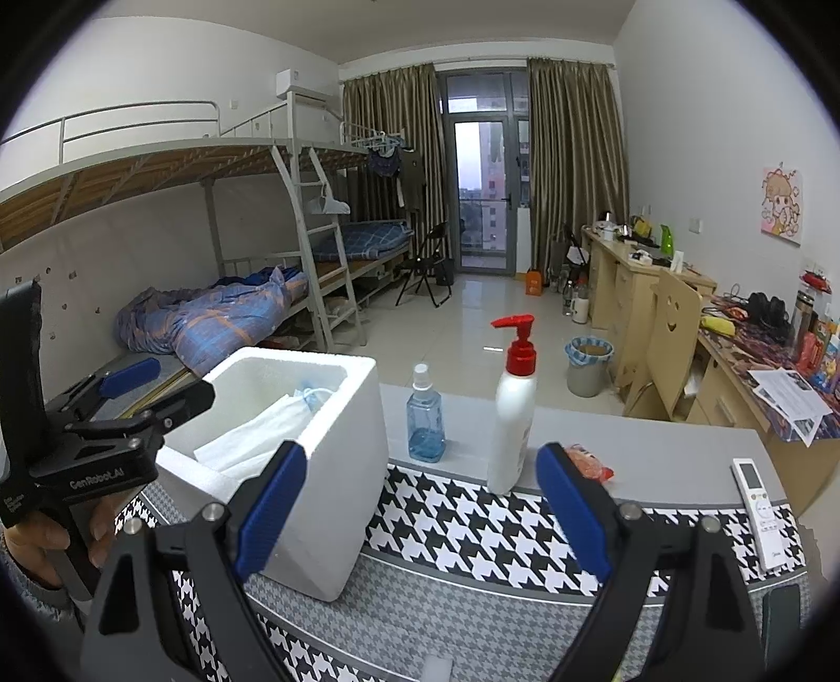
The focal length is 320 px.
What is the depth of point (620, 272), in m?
1.58
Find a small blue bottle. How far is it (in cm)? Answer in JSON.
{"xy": [427, 415], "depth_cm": 35.5}
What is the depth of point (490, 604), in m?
0.22
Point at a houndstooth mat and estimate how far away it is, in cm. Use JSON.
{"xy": [473, 525], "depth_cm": 29.9}
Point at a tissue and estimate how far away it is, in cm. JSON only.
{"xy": [247, 446], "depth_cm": 23.4}
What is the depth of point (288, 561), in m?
0.17
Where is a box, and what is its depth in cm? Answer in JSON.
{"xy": [336, 420], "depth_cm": 22.0}
